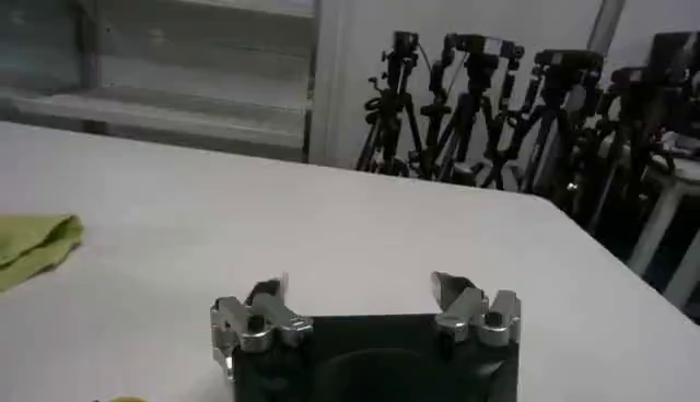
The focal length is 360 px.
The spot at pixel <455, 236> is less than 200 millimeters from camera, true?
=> nope
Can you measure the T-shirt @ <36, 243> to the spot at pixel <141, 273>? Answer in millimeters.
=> 112 millimeters
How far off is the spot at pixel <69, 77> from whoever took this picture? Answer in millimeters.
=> 1333 millimeters
